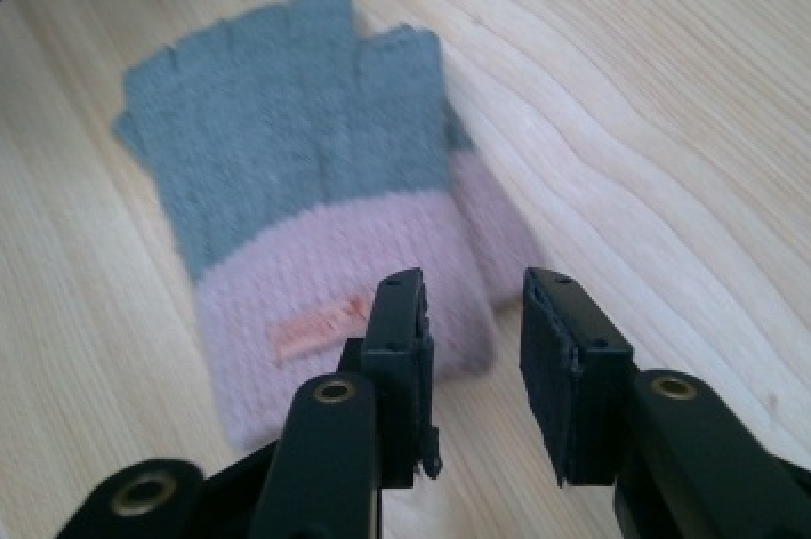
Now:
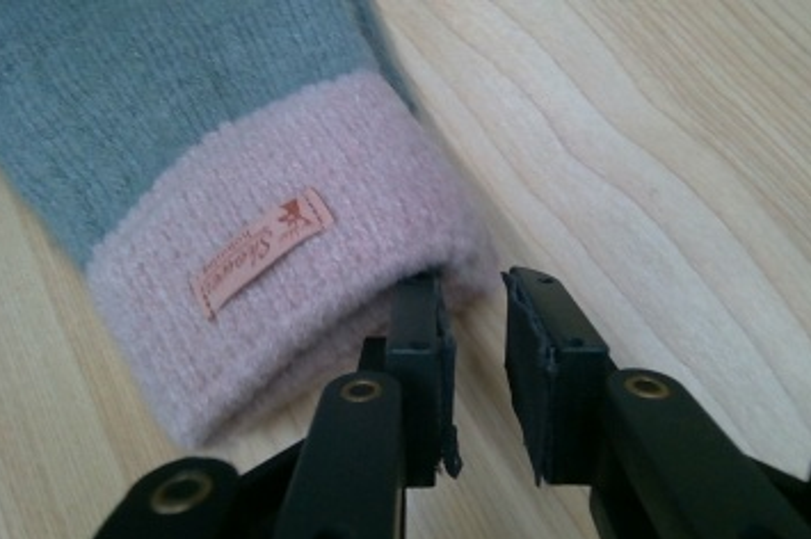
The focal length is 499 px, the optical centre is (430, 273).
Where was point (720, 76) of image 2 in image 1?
[696, 93]
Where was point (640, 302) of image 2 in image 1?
[644, 272]
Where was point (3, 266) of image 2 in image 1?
[128, 271]
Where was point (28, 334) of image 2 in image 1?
[153, 323]
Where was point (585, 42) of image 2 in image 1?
[587, 72]
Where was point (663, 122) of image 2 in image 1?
[653, 131]
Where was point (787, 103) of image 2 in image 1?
[749, 112]
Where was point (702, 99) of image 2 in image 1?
[682, 112]
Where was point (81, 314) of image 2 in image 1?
[195, 305]
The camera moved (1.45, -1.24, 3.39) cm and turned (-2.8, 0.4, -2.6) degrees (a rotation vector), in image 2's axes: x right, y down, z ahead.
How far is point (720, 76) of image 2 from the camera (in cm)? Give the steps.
Match in image 1: (696, 93)
Lens distortion: small
Corrected for the turn = (696, 93) rotated by (2.8, -0.4, 2.6) degrees = (705, 78)
Disparity in x = 705 - 720 = -15 px
Pixels from centre = 705 - 430 = 275 px
Depth = (focal length * move right - pixels from centre * move ahead) / disparity = (499 * 1.45 - 275 * 3.39) / (-15) = (723.55 - 932.25) / (-15) = -208.7 / (-15) = 13.9 cm
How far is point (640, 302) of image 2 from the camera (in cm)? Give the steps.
Match in image 1: (644, 272)
Lens distortion: small
Corrected for the turn = (644, 272) rotated by (2.8, -0.4, 2.6) degrees = (640, 257)
Disparity in y = 257 - 302 = -45 px
Pixels from centre = 257 - 273 = -16 px
Depth = (focal length * move down - pixels from centre * move ahead) / disparity = (499 * (-1.24) - (-16) * 3.39) / (-45) = (-618.76 - (-54.24)) / (-45) = -564.52 / (-45) = 12.5 cm
